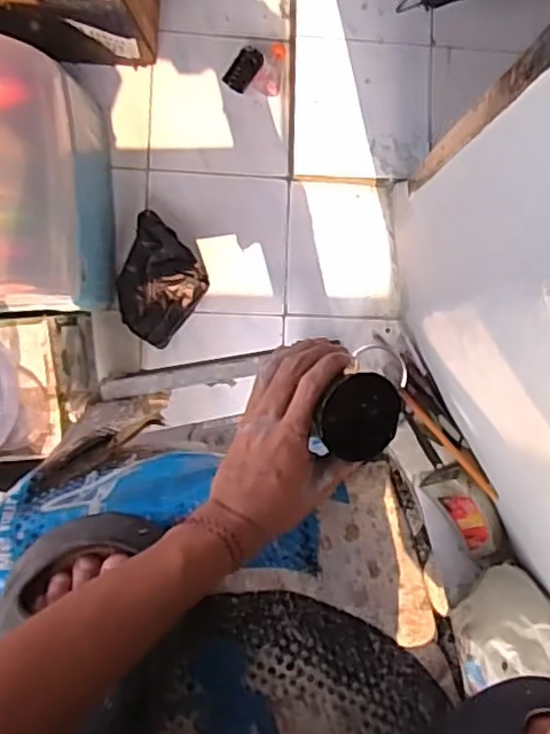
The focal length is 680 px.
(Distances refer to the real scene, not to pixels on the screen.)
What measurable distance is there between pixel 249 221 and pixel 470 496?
2.450ft

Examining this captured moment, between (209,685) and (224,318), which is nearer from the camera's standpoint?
(209,685)

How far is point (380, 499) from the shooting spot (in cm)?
51.2

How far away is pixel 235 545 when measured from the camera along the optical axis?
0.465 m

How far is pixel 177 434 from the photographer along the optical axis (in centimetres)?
87.6

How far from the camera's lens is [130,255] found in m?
1.410

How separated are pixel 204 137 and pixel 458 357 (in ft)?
2.448

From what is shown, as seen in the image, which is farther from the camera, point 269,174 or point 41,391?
point 269,174

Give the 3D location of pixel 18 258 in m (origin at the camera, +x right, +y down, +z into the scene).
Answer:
(-0.396, -0.176, 1.144)

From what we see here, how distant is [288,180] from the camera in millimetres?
1459

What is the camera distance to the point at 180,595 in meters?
0.430

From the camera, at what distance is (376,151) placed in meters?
1.444

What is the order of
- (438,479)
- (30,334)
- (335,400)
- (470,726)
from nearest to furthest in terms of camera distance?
(335,400)
(470,726)
(30,334)
(438,479)

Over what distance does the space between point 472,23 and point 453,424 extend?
87.8 centimetres

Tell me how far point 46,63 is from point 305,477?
99.8cm

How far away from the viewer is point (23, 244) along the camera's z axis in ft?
3.779

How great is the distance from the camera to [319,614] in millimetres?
525

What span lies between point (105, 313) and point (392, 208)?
64.7 cm

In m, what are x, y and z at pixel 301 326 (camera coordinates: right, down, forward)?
(0.066, -0.092, 1.490)

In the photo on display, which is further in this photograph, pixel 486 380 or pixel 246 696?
pixel 486 380

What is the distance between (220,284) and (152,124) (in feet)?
1.201

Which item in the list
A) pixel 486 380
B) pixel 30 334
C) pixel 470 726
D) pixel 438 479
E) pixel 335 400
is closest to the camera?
pixel 335 400

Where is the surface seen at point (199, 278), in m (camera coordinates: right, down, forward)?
(-0.151, -0.194, 1.482)
